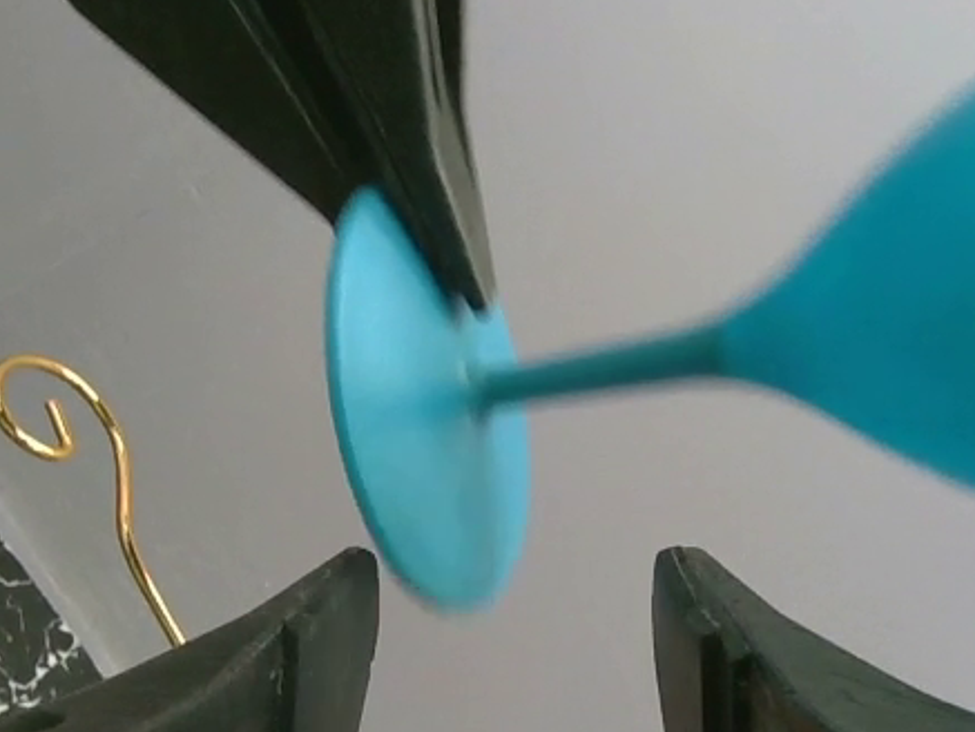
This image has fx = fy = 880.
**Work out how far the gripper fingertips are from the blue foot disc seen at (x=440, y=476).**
Approximately 21 millimeters.

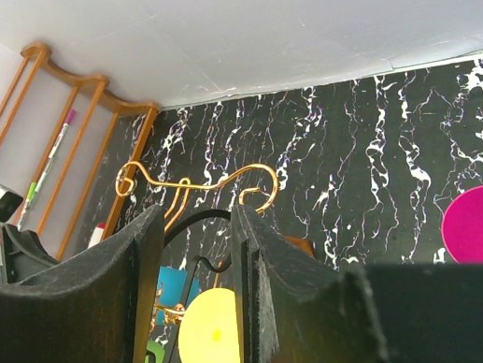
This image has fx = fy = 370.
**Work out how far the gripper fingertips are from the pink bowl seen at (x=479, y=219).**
Approximately 308 millimeters.

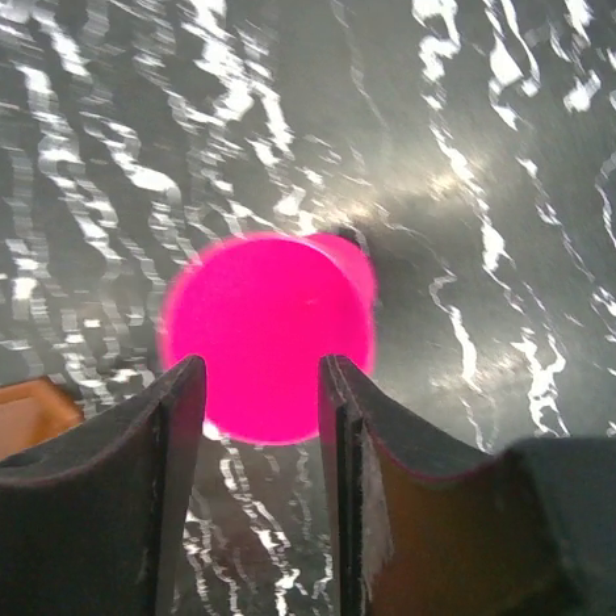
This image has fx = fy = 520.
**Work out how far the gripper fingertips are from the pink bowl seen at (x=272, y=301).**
Approximately 54 millimeters.

